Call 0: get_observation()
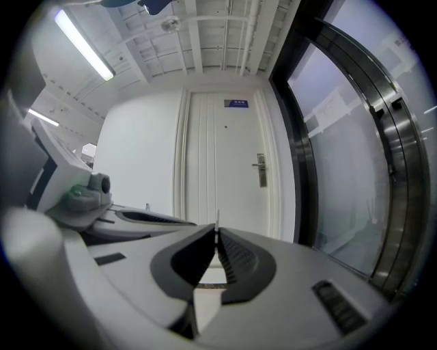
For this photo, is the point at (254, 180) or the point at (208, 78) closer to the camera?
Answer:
point at (254, 180)
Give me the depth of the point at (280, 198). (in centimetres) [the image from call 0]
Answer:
88.4
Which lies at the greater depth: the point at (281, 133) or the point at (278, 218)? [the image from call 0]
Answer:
point at (281, 133)
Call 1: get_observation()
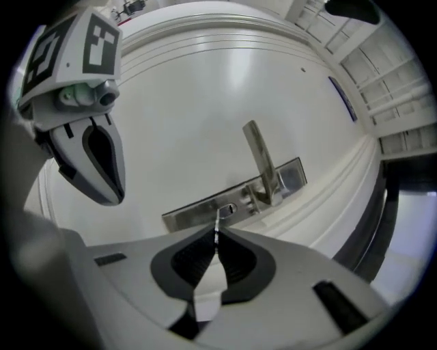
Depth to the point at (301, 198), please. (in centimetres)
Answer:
19.2
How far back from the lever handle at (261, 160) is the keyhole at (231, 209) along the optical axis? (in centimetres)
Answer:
4.7
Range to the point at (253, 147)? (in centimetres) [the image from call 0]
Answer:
101.2
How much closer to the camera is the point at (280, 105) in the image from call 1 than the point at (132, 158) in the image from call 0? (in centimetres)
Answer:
72.5
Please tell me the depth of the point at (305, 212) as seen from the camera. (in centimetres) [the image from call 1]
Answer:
17.2
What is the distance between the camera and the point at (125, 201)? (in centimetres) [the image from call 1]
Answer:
18.3
